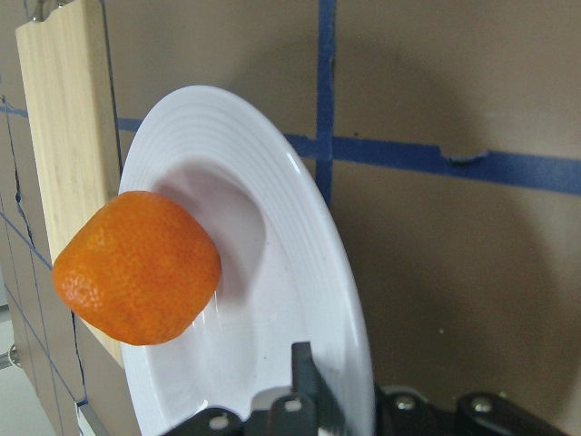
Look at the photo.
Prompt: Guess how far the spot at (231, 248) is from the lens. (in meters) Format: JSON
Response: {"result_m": 0.204}

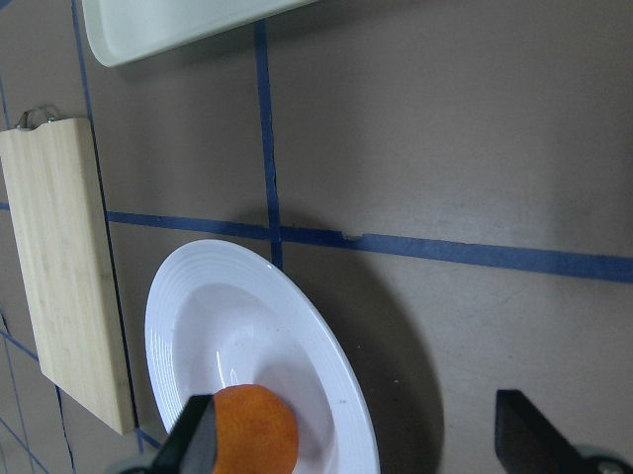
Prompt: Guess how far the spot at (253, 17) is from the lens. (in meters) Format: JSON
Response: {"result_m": 0.259}

